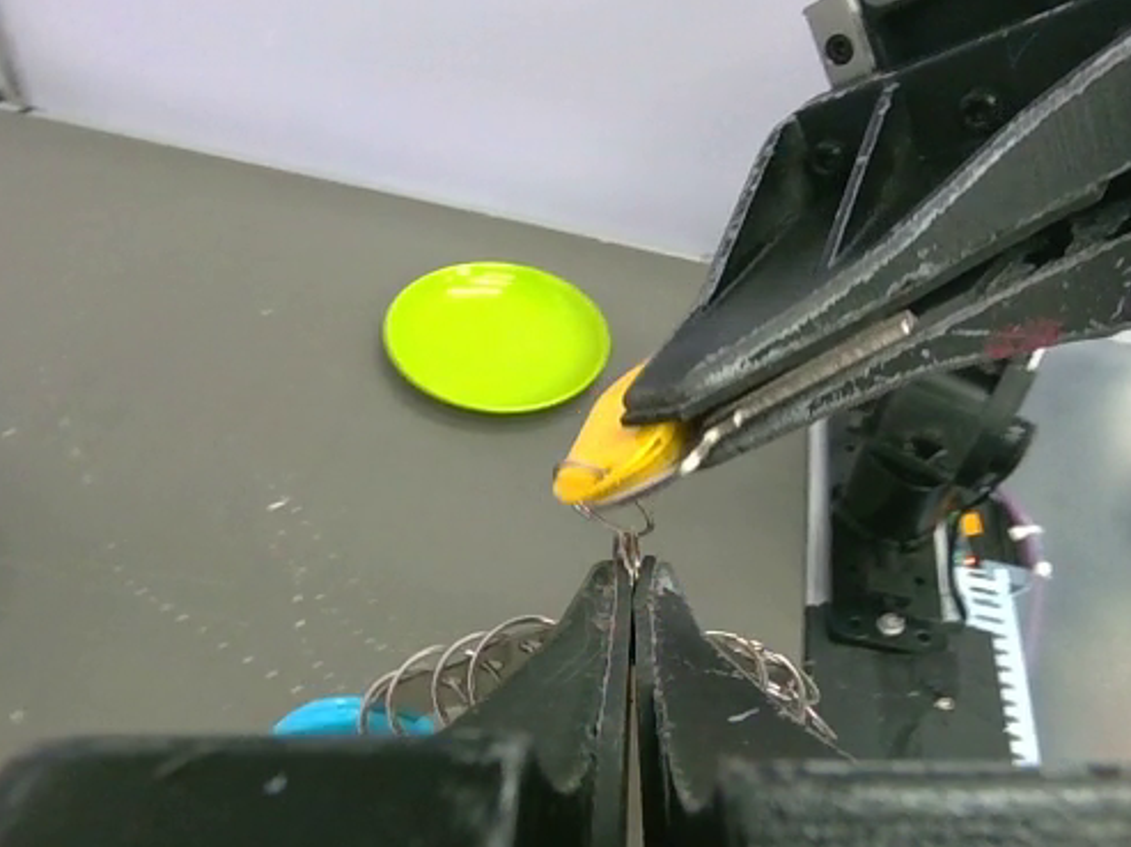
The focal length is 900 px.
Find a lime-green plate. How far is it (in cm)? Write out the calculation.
Location: (487, 336)
Edge pixels: (384, 337), (609, 337)
Size in the image = 609 - 384 = 225 px
True size: about 15.3 cm
Depth = focal length * true size / size in the image = 900 * 15.3 / 225 = 61.2 cm
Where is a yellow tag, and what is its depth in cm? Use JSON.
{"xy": [613, 457], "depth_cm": 13.9}
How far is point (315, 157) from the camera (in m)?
0.774
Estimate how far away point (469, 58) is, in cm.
69.2
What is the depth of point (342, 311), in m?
0.627
